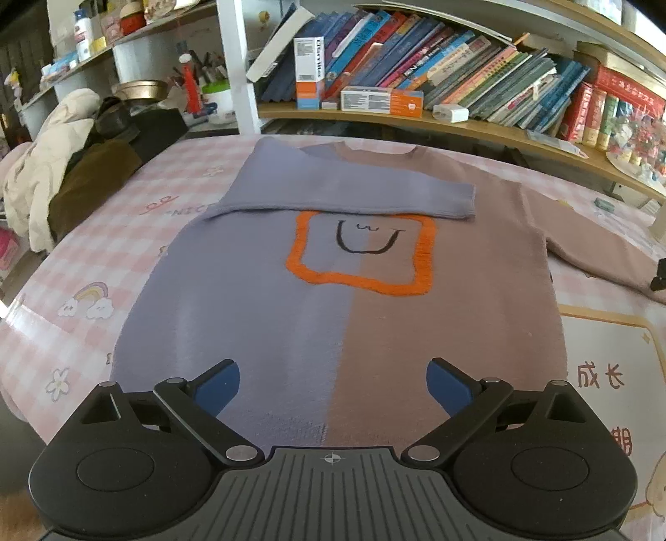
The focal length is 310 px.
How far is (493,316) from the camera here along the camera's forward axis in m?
0.232

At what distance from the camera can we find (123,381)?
0.198m

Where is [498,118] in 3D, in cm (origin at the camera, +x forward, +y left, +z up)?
(47.1, -31.5, 32.3)

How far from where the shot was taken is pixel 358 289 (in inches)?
10.14

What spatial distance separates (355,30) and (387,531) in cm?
63.4

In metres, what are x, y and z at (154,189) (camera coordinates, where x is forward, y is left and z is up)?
(0.430, 0.294, 0.161)

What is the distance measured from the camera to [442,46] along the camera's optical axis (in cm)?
39.7

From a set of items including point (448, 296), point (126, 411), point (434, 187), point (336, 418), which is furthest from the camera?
point (434, 187)

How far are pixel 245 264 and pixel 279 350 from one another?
10.1 cm

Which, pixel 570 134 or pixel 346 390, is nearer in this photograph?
pixel 346 390

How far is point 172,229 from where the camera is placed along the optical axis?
34.9cm

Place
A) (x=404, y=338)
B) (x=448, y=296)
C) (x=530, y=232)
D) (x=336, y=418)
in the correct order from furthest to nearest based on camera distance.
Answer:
(x=530, y=232) > (x=448, y=296) > (x=404, y=338) > (x=336, y=418)

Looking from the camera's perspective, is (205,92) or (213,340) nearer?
(213,340)

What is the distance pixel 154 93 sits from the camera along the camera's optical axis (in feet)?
1.823

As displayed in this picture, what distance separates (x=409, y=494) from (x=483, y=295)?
234 mm

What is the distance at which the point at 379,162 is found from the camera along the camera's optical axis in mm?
418

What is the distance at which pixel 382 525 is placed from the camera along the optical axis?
40 mm

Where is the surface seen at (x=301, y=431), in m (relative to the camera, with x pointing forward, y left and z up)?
(0.180, 0.021, -0.091)

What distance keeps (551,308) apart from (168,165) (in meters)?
0.620

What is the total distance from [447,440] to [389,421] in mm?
130

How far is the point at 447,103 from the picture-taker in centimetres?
46.7

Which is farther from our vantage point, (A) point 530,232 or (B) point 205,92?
(B) point 205,92

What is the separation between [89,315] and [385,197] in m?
0.361
